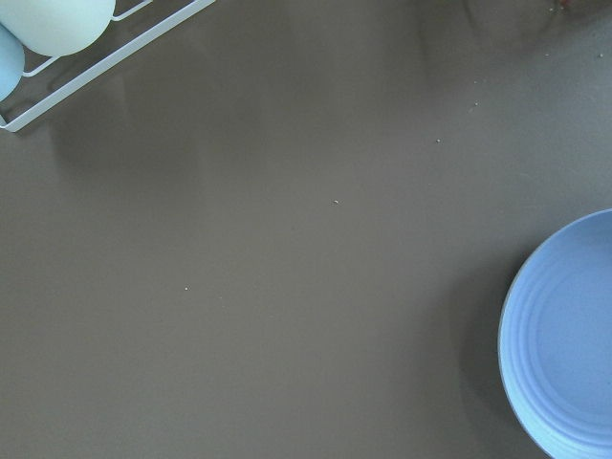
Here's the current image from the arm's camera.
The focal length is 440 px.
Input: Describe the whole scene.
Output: A plain grey surface fills most of the view, with a few small specks scattered on it. A round, light blue dish is cut off by the right edge. In the top left corner, a white rack holds pale, rounded items that look like dishes.
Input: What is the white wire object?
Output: It looks like part of a dish rack.
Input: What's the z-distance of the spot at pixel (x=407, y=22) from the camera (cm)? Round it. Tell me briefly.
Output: Its depth is about 38 centimetres.
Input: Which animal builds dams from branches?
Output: Beavers build dams from branches and mud.
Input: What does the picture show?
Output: A grey surface with a round blue dish at the right edge and part of a white rack holding pale rounded items in the top left corner.
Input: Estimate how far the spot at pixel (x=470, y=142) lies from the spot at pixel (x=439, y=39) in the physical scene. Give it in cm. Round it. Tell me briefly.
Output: Somewhere around 9 centimetres.
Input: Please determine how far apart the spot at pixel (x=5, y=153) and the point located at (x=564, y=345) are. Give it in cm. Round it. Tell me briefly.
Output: The distance is about 50 centimetres.
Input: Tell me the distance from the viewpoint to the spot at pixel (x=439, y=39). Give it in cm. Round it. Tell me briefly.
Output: 38 centimetres.
